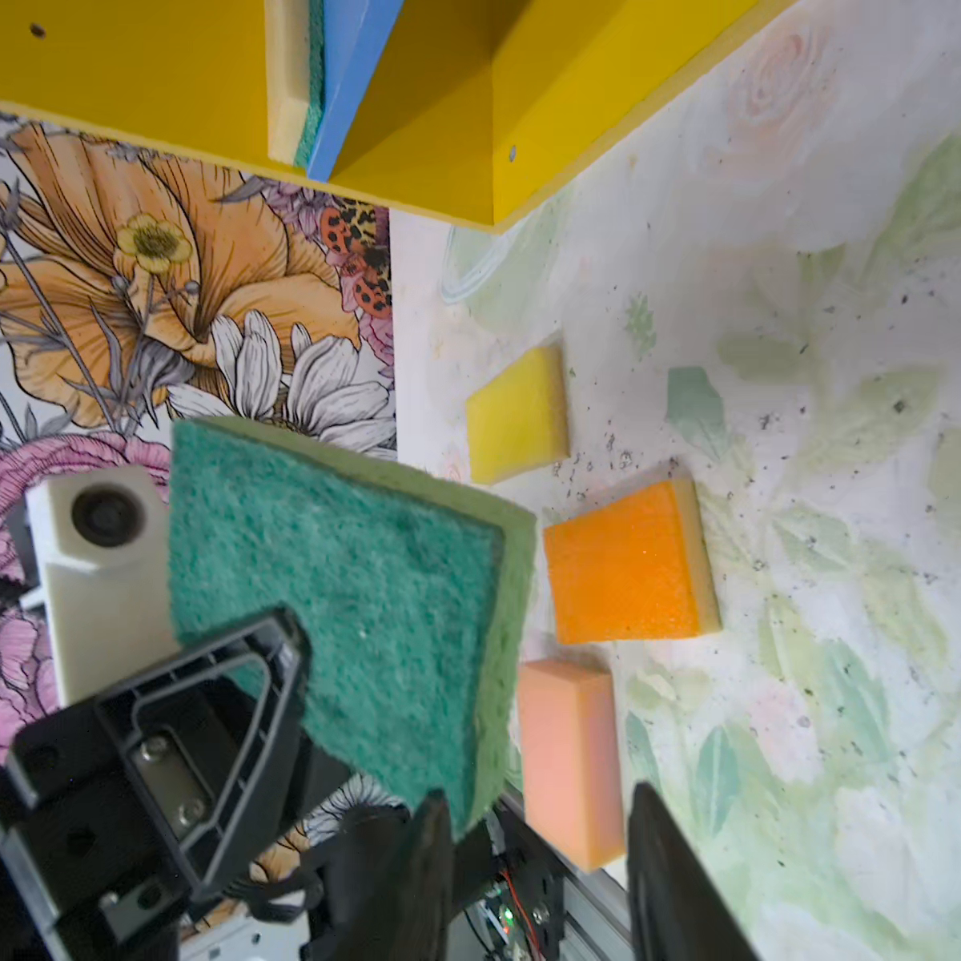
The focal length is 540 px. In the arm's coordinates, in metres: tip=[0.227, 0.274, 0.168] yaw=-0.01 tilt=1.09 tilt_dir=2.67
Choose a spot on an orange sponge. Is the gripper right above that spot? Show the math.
Orange sponge: at (630, 578)
Where the gripper would land: (951, 658)
Gap right in the image ≈ -0.132 m
Gap up in the image ≈ 0.006 m
Image right, in the arm's axes = (cos(yaw), sin(yaw)) = (cos(-0.01), sin(-0.01)) = (1.000, -0.010)
Image up, in the arm's axes = (-sin(yaw), cos(yaw)) = (0.010, 1.000)
Move = gap right × image right + gap up × image up = -0.132 × (1.000, -0.010) + 0.006 × (0.010, 1.000) = (-0.132, 0.007) m
Target = tip + move = (0.227, 0.274) + (-0.132, 0.007) = (0.095, 0.281) m
Length of the move = √((-0.132)² + 0.007²) = 0.132 m
Lined up (within 0.02 m)? 0.132 ≥ 0.02, so no
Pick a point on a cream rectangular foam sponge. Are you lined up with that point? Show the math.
Cream rectangular foam sponge: at (572, 782)
Where the gripper would land: (951, 658)
Gap right in the image ≈ -0.174 m
Gap up in the image ≈ -0.112 m
Image right, in the arm's axes = (cos(yaw), sin(yaw)) = (cos(-0.01), sin(-0.01)) = (1.000, -0.010)
Image up, in the arm's axes = (-sin(yaw), cos(yaw)) = (0.010, 1.000)
Move = gap right × image right + gap up × image up = -0.174 × (1.000, -0.010) + (-0.112) × (0.010, 1.000) = (-0.175, -0.110) m
Target = tip + move = (0.227, 0.274) + (-0.175, -0.110) = (0.052, 0.164) m
Length of the move = √((-0.175)² + (-0.110)²) = 0.207 m
Lined up (within 0.02 m)? 0.207 ≥ 0.02, so no
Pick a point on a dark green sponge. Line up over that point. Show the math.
Dark green sponge: at (396, 555)
Where the gripper would land: (951, 658)
Gap right in the image ≈ -0.039 m
Gap up in the image ≈ 0.040 m
Image right, in the arm's axes = (cos(yaw), sin(yaw)) = (cos(-0.01), sin(-0.01)) = (1.000, -0.010)
Image up, in the arm's axes = (-sin(yaw), cos(yaw)) = (0.010, 1.000)
Move = gap right × image right + gap up × image up = -0.039 × (1.000, -0.010) + 0.040 × (0.010, 1.000) = (-0.039, 0.040) m
Target = tip + move = (0.227, 0.274) + (-0.039, 0.040) = (0.188, 0.314) m
Length of the move = √((-0.039)² + 0.040²) = 0.056 m
Already lined up (within 0.02 m)? 0.056 ≥ 0.02, so no
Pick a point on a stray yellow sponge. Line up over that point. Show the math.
Stray yellow sponge: at (518, 432)
Where the gripper would land: (951, 658)
Gap right in the image ≈ -0.251 m
Gap up in the image ≈ 0.083 m
Image right, in the arm's axes = (cos(yaw), sin(yaw)) = (cos(-0.01), sin(-0.01)) = (1.000, -0.010)
Image up, in the arm's axes = (-sin(yaw), cos(yaw)) = (0.010, 1.000)
Move = gap right × image right + gap up × image up = -0.251 × (1.000, -0.010) + 0.083 × (0.010, 1.000) = (-0.250, 0.086) m
Target = tip + move = (0.227, 0.274) + (-0.250, 0.086) = (-0.023, 0.360) m
Length of the move = √((-0.250)² + 0.086²) = 0.264 m
Already lined up (within 0.02 m)? 0.264 ≥ 0.02, so no
